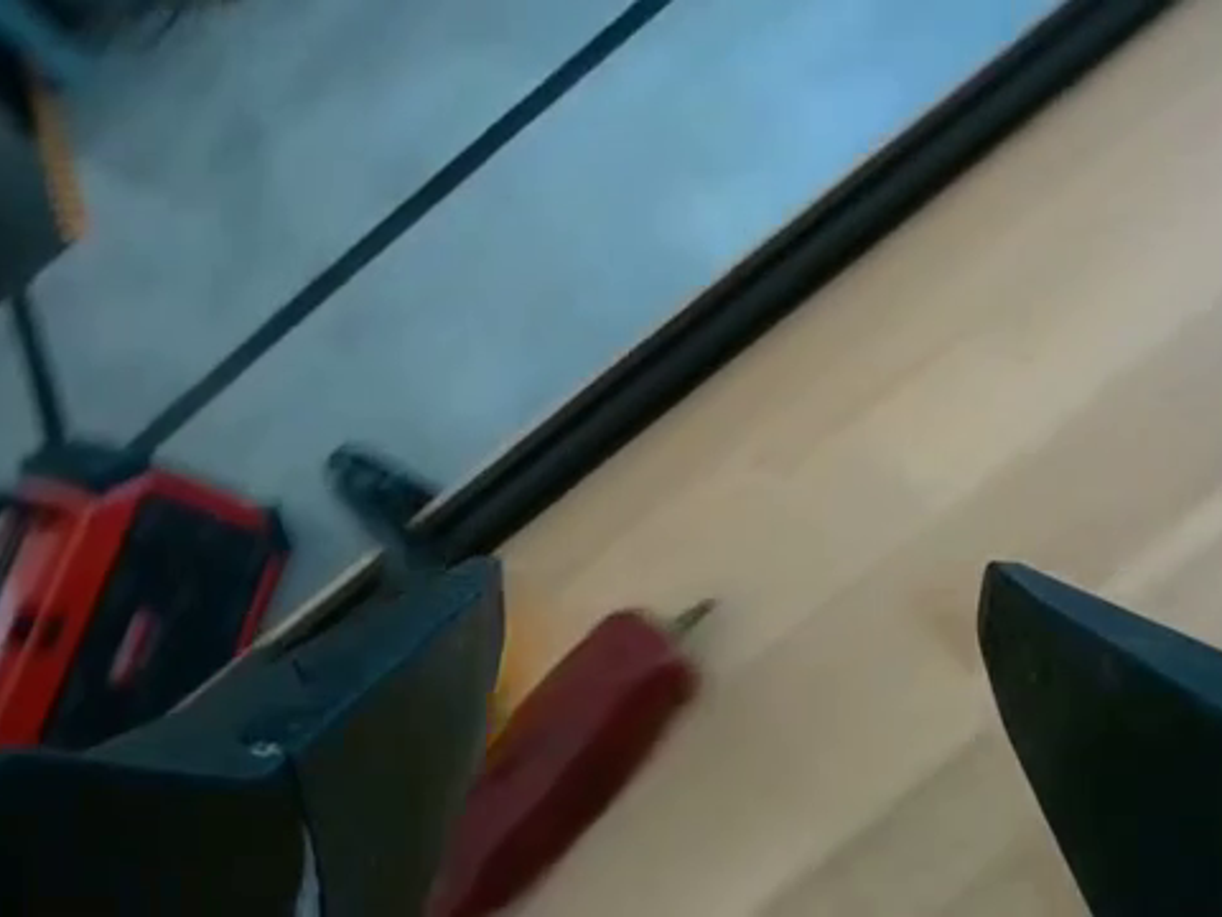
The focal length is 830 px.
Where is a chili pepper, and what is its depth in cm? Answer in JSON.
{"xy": [574, 739], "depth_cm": 25.4}
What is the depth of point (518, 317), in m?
1.482
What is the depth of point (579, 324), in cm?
142.7
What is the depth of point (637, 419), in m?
0.315
